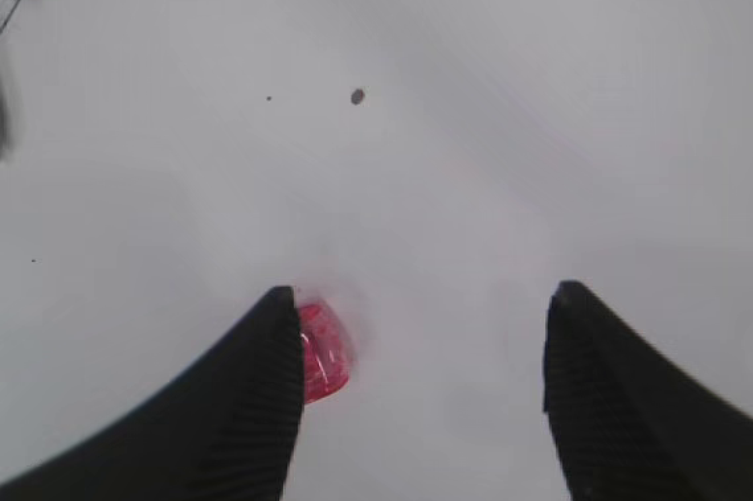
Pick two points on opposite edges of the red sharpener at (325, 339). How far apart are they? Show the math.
Actual span ≈ 3.8 cm
Edge pixels: (322, 302), (330, 393)
Span in the image = √((330 − 322)² + (393 − 302)²) = 91 px
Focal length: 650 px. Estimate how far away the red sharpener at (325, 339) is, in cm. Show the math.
Depth = focal length × actual span / span in the image = 650 × 3.8 / 91 = 27.1 cm
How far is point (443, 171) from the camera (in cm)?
28.1
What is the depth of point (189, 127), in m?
0.278
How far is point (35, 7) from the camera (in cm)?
27.2
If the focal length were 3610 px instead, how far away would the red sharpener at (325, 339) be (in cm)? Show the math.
Depth = focal length × actual span / span in the image = 3610 × 3.8 / 91 = 150.7 cm
